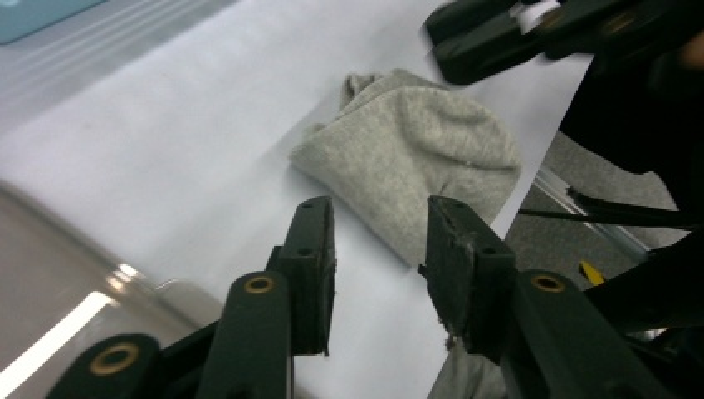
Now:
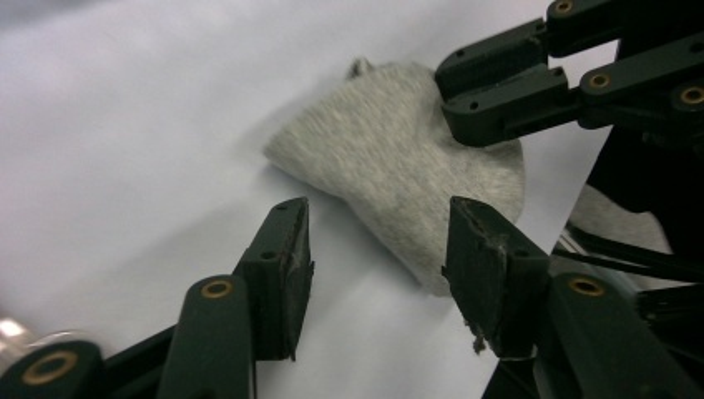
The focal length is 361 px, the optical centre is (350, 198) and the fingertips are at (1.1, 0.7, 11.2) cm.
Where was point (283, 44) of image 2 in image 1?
[291, 64]
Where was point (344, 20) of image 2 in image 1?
[336, 38]
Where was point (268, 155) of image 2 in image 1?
[290, 156]
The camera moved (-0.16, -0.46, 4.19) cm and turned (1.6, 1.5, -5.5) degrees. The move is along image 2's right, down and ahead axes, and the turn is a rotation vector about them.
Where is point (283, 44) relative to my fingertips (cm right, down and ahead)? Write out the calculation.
Same point in image 1: (291, 64)
Lens distortion: small
With the camera's turn undone = (291, 64) rotated by (-1.6, -1.5, 5.5) degrees = (295, 69)
Shift in y = 69 - 44 = 25 px
Pixels from centre = 69 - 198 = -129 px
Depth = (focal length * move down - pixels from centre * move ahead) / shift = (361 * (-0.46) - (-129) * 4.19) / 25 = (-166.06 - (-540.51)) / 25 = 374.45 / 25 = 15.0 cm
Right of the camera = (x - centre x) * depth / focal length = (283 - 350) * 15.0 / 361 = -2.8 cm
Down from the camera = (y - centre y) * depth / focal length = (44 - 198) * 15.0 / 361 = -6.4 cm
Offset = (right, down, depth) - fingertips = (-2.8, -6.4, 15.0) - (1.1, 0.7, 11.2) = (-3.9, -7.1, 3.8) cm
Would the fingertips close on that exact spot? no
